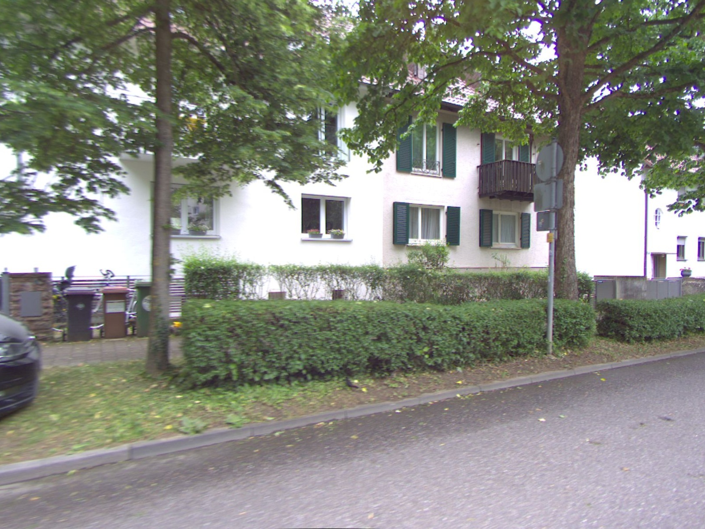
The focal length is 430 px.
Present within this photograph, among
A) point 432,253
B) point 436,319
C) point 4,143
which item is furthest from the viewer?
point 432,253

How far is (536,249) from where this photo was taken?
1859 cm

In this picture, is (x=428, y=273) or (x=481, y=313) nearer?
(x=481, y=313)

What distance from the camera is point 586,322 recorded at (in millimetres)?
7706

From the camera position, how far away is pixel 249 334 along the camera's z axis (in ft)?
15.0

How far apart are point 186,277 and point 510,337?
6.11m

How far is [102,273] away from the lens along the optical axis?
954cm

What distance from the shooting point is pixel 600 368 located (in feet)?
22.6

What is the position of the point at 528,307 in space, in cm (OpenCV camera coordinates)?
(275, 64, 692)

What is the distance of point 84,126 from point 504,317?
575 centimetres

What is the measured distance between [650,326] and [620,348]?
136 cm

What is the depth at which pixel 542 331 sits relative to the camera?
24.3ft

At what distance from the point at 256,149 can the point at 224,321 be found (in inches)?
67.2

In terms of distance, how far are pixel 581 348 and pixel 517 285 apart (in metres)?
6.25

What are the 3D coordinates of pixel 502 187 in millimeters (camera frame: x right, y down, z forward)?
(5372, -2653, 15868)

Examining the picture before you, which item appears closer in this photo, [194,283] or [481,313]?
[481,313]

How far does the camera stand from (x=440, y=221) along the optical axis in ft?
51.9

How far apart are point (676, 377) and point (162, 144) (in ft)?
24.5

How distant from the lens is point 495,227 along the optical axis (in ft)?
57.2

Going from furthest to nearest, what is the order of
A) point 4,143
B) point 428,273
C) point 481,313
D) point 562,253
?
point 428,273, point 562,253, point 481,313, point 4,143

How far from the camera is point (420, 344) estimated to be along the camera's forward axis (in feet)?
19.2

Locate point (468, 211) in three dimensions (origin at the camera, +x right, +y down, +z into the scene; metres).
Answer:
(4.29, -1.89, 16.43)

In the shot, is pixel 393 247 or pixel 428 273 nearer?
pixel 428 273
